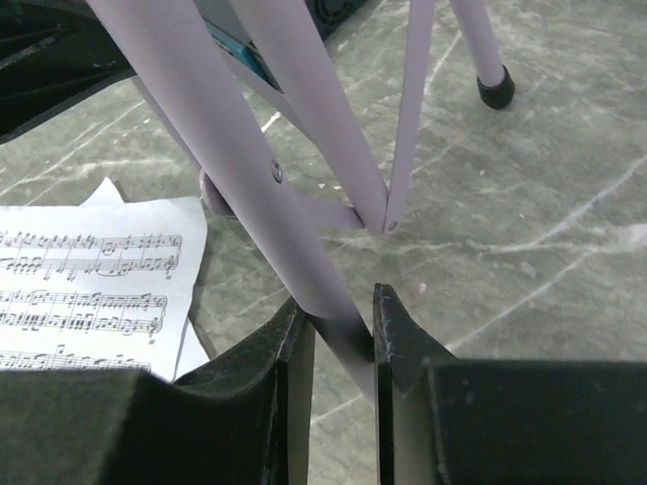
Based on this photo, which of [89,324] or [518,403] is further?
[89,324]

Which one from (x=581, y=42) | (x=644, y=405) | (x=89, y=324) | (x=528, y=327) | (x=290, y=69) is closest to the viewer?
(x=644, y=405)

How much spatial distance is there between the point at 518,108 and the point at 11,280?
0.368 meters

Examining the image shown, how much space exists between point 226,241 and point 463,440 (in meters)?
0.265

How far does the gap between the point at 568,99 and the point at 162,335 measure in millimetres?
278

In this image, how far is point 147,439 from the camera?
0.138ft

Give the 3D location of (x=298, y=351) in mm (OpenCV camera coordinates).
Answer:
(-6, 26, 105)

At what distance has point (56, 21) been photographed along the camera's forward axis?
0.449 feet

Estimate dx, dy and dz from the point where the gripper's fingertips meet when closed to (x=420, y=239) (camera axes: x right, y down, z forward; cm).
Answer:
(4.5, -1.9, 9.1)

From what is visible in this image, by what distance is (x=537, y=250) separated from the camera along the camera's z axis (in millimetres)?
215

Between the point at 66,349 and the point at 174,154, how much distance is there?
150mm

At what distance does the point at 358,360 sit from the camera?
0.131 meters

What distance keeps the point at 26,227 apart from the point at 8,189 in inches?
2.38

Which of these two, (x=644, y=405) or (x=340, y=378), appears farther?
(x=340, y=378)

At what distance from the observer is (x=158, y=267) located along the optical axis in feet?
0.969

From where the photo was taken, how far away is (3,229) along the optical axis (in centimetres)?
35.9

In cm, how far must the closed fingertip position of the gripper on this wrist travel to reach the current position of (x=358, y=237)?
10.8

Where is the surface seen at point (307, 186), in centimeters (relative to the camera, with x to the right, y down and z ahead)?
(-0.9, -3.6, 28.2)

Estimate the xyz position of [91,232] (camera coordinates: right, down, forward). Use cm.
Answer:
(-16.6, -0.7, 33.1)

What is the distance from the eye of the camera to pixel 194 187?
1.035ft

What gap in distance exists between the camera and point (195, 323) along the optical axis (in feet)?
0.888

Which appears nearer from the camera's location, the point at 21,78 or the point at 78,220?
the point at 21,78

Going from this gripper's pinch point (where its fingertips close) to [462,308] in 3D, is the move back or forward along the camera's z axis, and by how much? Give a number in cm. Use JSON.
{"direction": "forward", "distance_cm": 6.9}

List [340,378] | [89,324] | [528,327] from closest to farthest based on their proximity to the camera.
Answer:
[528,327] < [340,378] < [89,324]

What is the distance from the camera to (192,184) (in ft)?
1.041

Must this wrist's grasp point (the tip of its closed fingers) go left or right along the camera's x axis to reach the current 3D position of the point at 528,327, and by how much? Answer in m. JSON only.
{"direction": "right", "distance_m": 0.090}

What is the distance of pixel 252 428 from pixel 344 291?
5.8 cm
